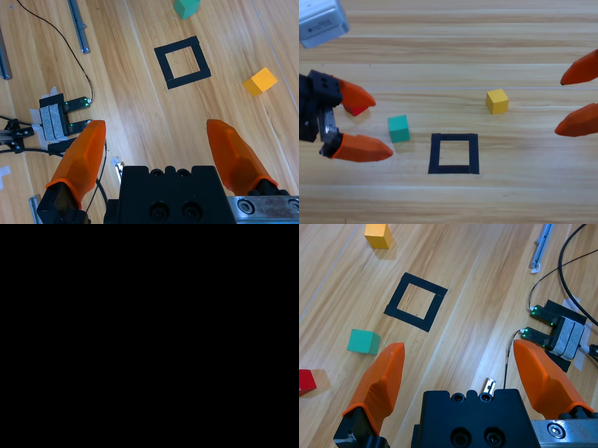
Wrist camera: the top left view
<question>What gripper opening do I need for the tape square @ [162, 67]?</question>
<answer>10.1 centimetres</answer>
